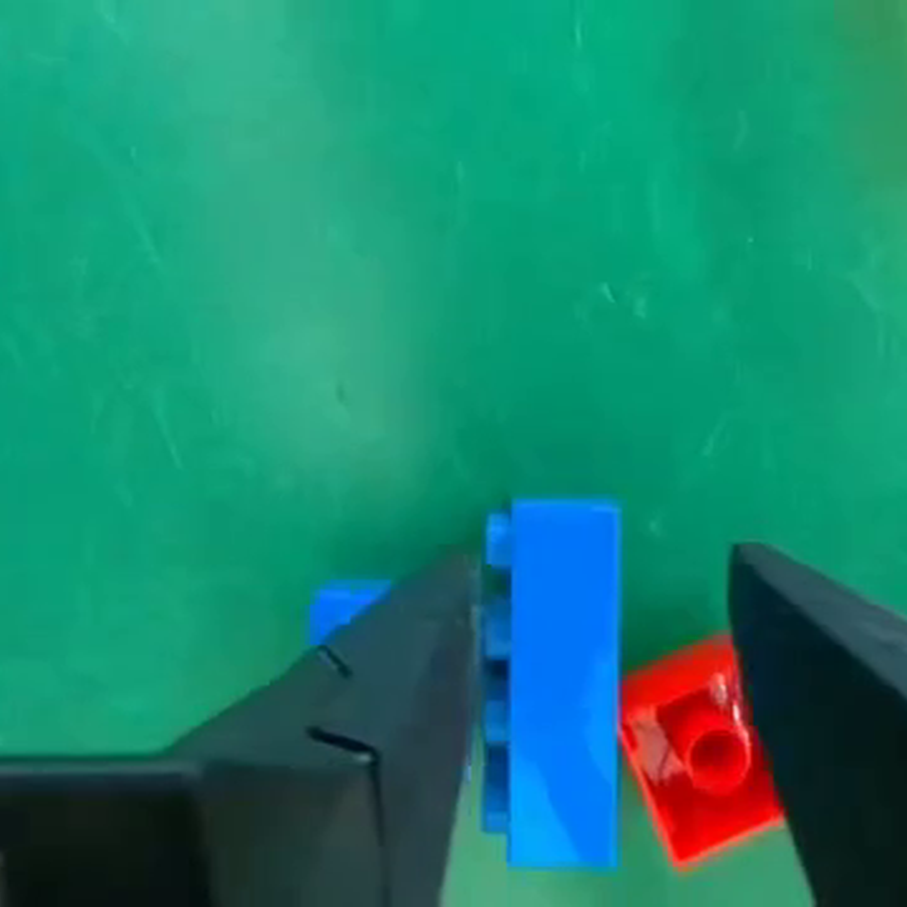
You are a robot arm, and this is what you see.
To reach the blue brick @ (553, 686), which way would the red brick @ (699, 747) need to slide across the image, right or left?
left
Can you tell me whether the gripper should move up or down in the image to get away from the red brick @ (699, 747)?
up
